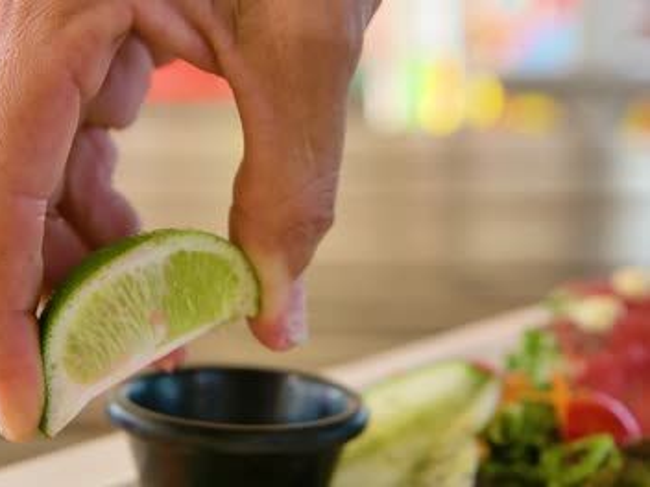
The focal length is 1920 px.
Input: How distant is the lime wedge at pixel (137, 312) from the red tomato piece at pixel (601, 419)?
Output: 15 centimeters
Input: Estimate the camera's range to the lime wedge at pixel (137, 312).
Output: 40 centimeters
Input: What's the depth to the red tomato piece at pixel (601, 419)?
Output: 50 centimeters
Input: Please tell me the depth of the spot at (329, 76) as seen from the camera.
Output: 38 centimeters
Input: dist the spot at (248, 100) to the spot at (69, 17)?
Output: 4 centimeters
Input: The spot at (329, 76) is how far from the spot at (277, 83)?
Output: 1 centimeter
Input: distance camera the spot at (277, 83)
Output: 38 centimeters
Input: what is distance of the spot at (248, 100) to the camera
Output: 39 centimeters
